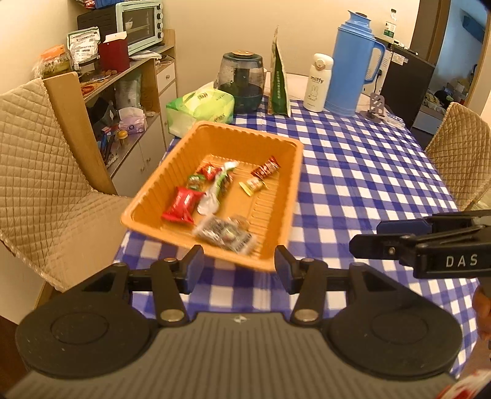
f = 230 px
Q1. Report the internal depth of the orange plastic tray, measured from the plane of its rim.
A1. ~2.6 inches

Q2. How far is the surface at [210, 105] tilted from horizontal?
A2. ~35 degrees

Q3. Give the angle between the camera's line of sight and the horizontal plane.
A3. ~48 degrees

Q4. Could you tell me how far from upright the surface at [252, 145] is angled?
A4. ~16 degrees

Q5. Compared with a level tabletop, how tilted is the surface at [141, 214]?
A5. ~74 degrees

